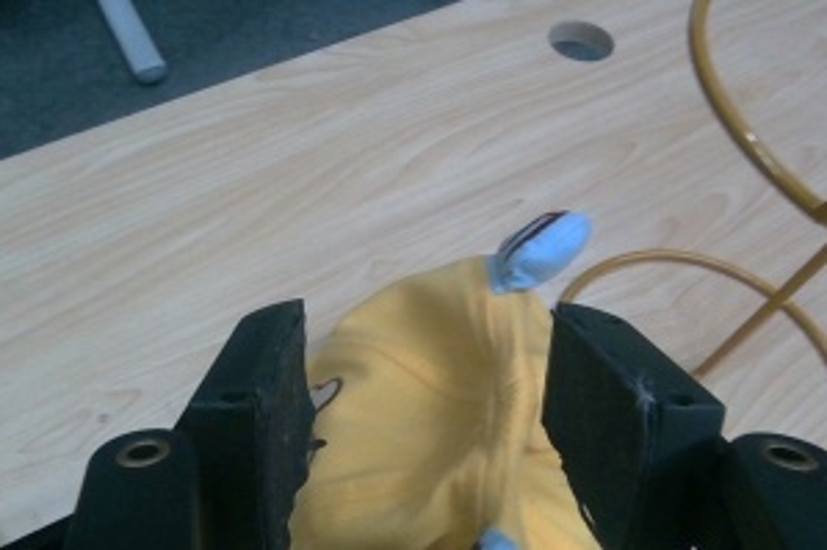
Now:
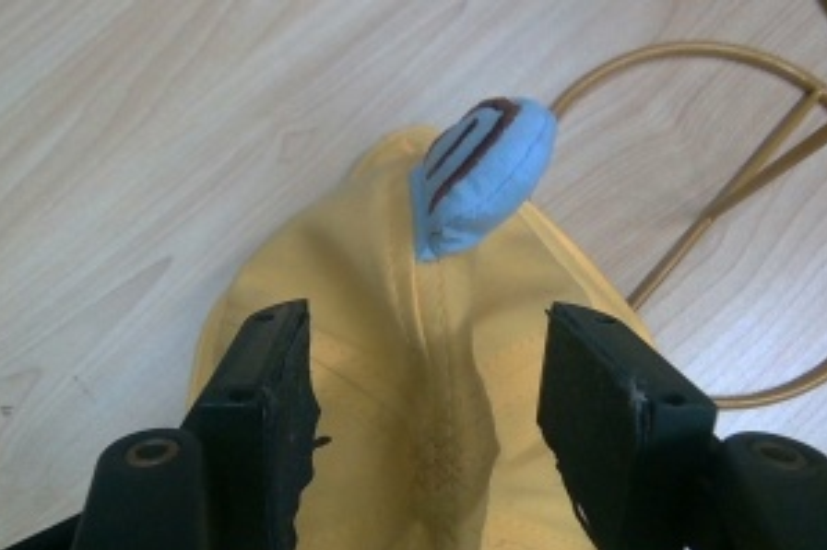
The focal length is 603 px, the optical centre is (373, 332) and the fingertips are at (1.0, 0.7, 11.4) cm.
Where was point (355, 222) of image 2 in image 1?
[446, 277]
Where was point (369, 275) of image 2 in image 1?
[454, 302]
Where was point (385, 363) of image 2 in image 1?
[454, 367]
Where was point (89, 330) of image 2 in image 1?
[189, 369]
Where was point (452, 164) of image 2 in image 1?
[522, 236]
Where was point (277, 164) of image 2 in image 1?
[365, 279]
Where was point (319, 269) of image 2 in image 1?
[411, 310]
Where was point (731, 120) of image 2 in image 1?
[715, 310]
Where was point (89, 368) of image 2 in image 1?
[181, 398]
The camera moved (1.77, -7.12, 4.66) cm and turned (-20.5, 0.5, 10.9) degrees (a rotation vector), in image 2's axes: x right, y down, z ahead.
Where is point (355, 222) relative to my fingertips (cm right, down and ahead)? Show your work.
Match in image 1: (446, 277)
Lens distortion: small
Corrected for the turn = (446, 277) rotated by (20.5, -0.5, -10.9) degrees = (413, 29)
Parallax in y = 29 - 222 = -193 px
Pixels from centre = 29 - 332 = -303 px
Depth = (focal length × move down - pixels from centre × move ahead) / parallax = (603 × (-7.12) - (-303) × 4.66) / (-193) = (-4293.36 - (-1411.98)) / (-193) = -2881.38 / (-193) = 14.9 cm
Right of the camera = (x - centre x) × depth / focal length = (355 - 373) × 14.9 / 603 = -0.4 cm
Down from the camera = (y - centre y) × depth / focal length = (222 - 332) × 14.9 / 603 = -2.7 cm
Offset = (right, down, depth) - fingertips = (-0.4, -2.7, 14.9) - (1.0, 0.7, 11.4) = (-1.4, -3.4, 3.5) cm
Between the fingers? no
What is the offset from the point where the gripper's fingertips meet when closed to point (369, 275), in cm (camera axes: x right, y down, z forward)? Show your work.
Match in image 1: (454, 302)
Lens distortion: small
Corrected for the turn = (454, 302) rotated by (20.5, -0.5, -10.9) degrees = (426, 57)
Parallax in y = 57 - 275 = -218 px
Pixels from centre = 57 - 332 = -275 px
Depth = (focal length × move down - pixels from centre × move ahead) / parallax = (603 × (-7.12) - (-275) × 4.66) / (-218) = (-4293.36 - (-1281.5)) / (-218) = -3011.86 / (-218) = 13.8 cm
Right of the camera = (x - centre x) × depth / focal length = (369 - 373) × 13.8 / 603 = -0.1 cm
Down from the camera = (y - centre y) × depth / focal length = (275 - 332) × 13.8 / 603 = -1.3 cm
Offset = (right, down, depth) - fingertips = (-0.1, -1.3, 13.8) - (1.0, 0.7, 11.4) = (-1.1, -2.0, 2.4) cm
Between the fingers? no
